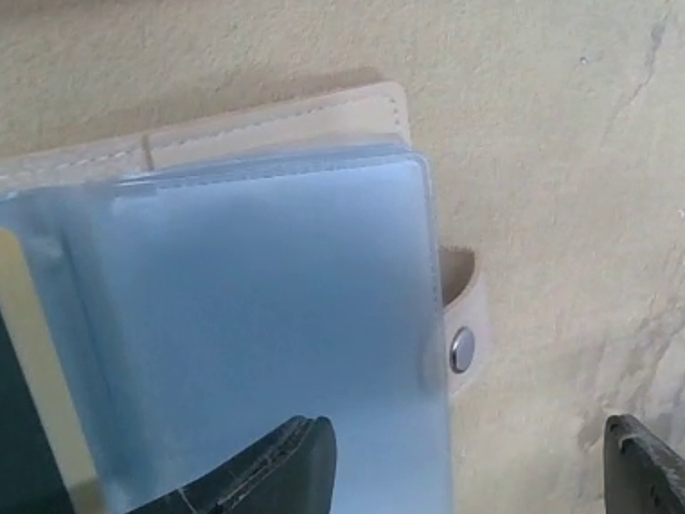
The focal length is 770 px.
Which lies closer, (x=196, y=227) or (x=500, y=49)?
(x=196, y=227)

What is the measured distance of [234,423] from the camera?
15.1 centimetres

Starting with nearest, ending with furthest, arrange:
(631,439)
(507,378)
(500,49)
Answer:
(631,439) → (500,49) → (507,378)

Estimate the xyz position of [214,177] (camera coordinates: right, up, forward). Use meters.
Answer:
(-0.021, 0.013, 0.141)

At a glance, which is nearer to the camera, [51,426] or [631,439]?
[631,439]

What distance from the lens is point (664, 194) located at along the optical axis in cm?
25.0

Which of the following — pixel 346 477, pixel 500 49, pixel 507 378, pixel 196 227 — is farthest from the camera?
pixel 507 378

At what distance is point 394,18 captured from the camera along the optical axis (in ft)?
0.57

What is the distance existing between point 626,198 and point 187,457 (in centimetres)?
15.9

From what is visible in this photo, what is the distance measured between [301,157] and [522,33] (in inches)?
3.06

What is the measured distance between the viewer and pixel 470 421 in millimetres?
217

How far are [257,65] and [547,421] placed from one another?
0.14 m

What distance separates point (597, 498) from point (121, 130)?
20.6 centimetres

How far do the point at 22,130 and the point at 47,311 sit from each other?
3.0cm

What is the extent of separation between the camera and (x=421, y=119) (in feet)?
0.61

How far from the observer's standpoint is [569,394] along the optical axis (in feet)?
0.79

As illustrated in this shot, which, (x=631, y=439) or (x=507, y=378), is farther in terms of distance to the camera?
(x=507, y=378)

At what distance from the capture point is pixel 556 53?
0.678ft

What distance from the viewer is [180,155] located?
154mm

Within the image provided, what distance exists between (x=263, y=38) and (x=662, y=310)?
17.9cm

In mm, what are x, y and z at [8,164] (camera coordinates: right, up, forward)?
(-52, 15, 139)

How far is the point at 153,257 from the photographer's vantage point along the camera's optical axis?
5.50 inches

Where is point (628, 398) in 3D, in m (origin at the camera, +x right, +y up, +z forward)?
(0.102, -0.051, 0.263)
